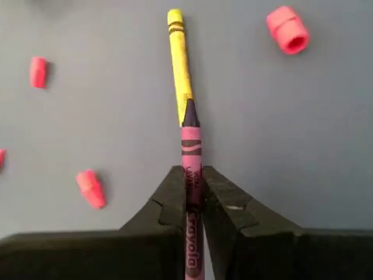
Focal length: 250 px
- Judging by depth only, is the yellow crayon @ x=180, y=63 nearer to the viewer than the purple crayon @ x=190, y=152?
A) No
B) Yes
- A
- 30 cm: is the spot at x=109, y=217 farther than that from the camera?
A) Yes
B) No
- B
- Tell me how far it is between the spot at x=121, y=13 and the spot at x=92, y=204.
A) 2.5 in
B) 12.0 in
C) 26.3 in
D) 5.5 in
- D
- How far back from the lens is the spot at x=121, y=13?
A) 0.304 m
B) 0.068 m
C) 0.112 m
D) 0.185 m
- D
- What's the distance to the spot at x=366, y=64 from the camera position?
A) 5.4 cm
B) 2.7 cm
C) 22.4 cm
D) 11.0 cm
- D
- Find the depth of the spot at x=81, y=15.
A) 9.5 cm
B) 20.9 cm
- B
